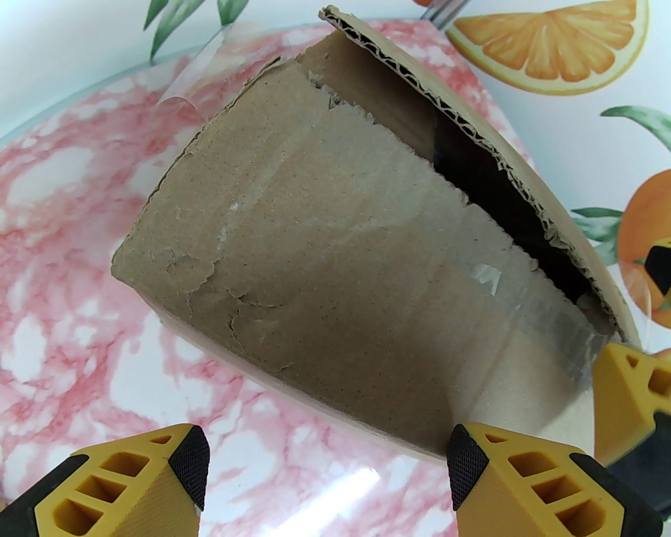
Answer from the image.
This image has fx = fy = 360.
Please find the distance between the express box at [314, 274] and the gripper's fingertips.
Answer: Around 0.047 metres
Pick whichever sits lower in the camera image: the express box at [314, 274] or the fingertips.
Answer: The fingertips
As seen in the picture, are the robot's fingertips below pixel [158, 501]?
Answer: No
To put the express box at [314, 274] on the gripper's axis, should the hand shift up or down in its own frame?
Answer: Up
